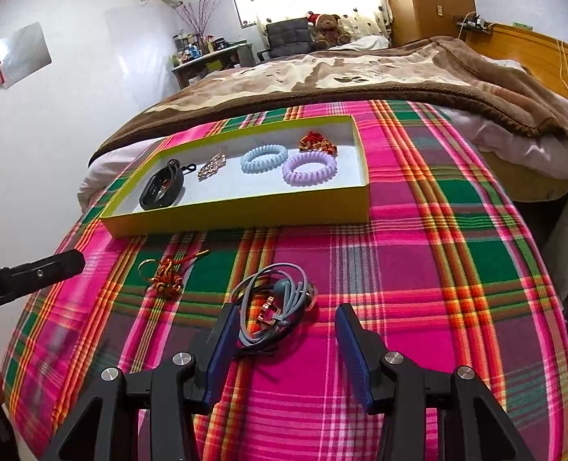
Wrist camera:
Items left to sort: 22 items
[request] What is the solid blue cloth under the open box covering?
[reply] The cloth is plaid, not solid blue.
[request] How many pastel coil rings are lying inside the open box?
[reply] Two coil rings.
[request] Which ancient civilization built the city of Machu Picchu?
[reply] Machu Picchu was built by the Inca civilization.
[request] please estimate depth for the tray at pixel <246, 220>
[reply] 196 millimeters.
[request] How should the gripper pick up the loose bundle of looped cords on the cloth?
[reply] Close the fingers gently around the whole bundle and lift slowly so that no loops slip out or snag.
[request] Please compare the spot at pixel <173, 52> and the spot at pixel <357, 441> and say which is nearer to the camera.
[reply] The spot at pixel <357, 441>.
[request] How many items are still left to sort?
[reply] There are 22 items left to sort.
